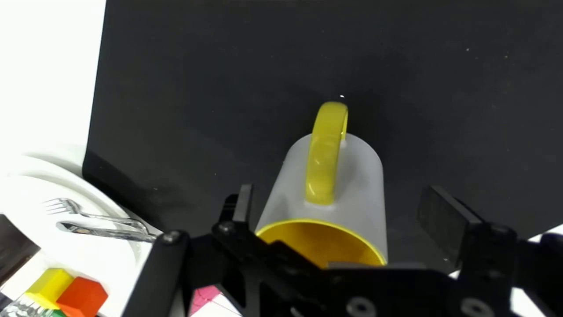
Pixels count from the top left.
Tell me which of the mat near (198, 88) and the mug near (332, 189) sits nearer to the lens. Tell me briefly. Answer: The closer one is the mug.
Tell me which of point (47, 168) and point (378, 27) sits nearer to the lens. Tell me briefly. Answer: The closer one is point (378, 27).
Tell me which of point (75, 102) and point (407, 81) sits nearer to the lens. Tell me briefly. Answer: The closer one is point (407, 81).
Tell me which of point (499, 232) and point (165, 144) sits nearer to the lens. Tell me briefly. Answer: The closer one is point (499, 232).
